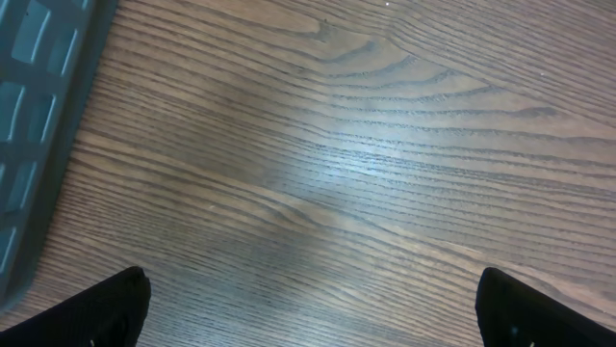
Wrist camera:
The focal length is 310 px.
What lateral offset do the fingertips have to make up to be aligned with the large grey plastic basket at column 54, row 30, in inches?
About 4.7 in to the left, I think.
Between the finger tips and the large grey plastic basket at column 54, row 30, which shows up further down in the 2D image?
The finger tips are further down in the 2D image.
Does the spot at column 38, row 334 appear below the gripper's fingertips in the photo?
Yes.
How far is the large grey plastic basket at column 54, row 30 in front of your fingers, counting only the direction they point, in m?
It's 0.090 m.
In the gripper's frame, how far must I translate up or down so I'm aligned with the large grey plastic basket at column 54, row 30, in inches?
Shift 2.7 in up.
